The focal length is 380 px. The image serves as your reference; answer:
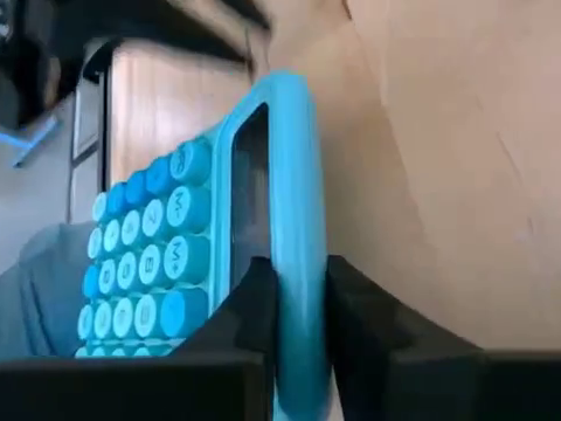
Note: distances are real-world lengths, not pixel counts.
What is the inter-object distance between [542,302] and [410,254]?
35mm

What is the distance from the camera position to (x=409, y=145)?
0.13 metres

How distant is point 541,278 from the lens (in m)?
0.10

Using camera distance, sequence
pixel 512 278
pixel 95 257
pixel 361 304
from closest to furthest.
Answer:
pixel 361 304 → pixel 512 278 → pixel 95 257

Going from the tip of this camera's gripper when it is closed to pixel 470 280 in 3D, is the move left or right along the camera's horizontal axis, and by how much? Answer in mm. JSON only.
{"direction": "right", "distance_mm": 46}

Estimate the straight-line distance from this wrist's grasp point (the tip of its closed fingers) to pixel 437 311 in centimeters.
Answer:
4.0

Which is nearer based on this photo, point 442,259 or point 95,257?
point 442,259

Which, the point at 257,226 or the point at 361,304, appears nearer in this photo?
the point at 361,304

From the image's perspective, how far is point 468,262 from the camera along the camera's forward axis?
0.11 meters

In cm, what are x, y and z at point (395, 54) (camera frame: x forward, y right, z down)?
(13.6, 4.1, -5.6)

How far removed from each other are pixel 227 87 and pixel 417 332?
0.16 metres

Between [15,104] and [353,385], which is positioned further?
[15,104]

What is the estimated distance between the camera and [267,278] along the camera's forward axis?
0.09 m

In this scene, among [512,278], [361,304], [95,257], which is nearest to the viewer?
[361,304]

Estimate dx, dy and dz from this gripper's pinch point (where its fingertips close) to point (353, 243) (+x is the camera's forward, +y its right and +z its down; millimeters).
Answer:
(22, 18, -7)

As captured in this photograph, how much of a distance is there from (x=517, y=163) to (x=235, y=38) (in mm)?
144

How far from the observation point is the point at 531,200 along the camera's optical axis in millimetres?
102

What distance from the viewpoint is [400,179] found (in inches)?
4.94

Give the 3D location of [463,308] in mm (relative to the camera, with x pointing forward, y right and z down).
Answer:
(107, 51, 27)

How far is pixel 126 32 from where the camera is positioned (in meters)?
0.15

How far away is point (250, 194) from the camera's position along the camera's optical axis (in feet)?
0.41

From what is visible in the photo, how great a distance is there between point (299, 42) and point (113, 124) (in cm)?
15.1

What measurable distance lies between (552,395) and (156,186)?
0.441ft

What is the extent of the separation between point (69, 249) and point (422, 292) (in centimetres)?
23.1

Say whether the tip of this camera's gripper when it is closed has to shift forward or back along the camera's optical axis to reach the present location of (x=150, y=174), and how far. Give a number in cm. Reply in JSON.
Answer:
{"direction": "forward", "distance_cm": 4.0}

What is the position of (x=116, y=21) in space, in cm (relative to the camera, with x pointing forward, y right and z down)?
(14.5, -6.4, -7.4)

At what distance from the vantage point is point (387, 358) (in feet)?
0.20
